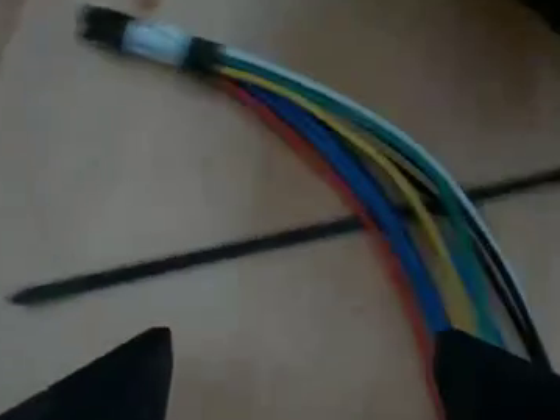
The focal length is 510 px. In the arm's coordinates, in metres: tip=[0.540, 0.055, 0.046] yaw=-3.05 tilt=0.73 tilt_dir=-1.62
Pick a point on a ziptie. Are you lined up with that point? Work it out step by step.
Ziptie: at (220, 255)
Spot straight below the gripper: (276, 376)
Offset right in the image ≈ -0.017 m
Offset up in the image ≈ 0.036 m
Image right, in the arm's axes = (cos(yaw), sin(yaw)) = (cos(-3.05), sin(-3.05)) = (-0.996, -0.091)
Image up, in the arm's axes = (-sin(yaw), cos(yaw)) = (0.091, -0.996)
Move = offset right × image right + offset up × image up = -0.017 × (-0.996, -0.091) + 0.036 × (0.091, -0.996) = (0.020, -0.034) m
New position = tip + move = (0.540, 0.055) + (0.020, -0.034) = (0.560, 0.021) m
Distance to move = √(0.020² + (-0.034)²) = 0.039 m
Lined up (within 0.02 m)? 0.039 ≥ 0.02, so no
